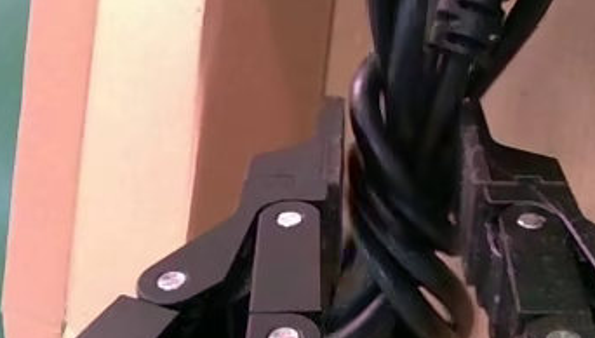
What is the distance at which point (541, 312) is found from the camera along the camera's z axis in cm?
10.0

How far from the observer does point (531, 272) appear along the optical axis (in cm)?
10.9

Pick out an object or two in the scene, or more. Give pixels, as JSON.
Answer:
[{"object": "power cord", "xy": [434, 40]}]

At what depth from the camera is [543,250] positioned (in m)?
0.11

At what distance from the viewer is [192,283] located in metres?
0.11
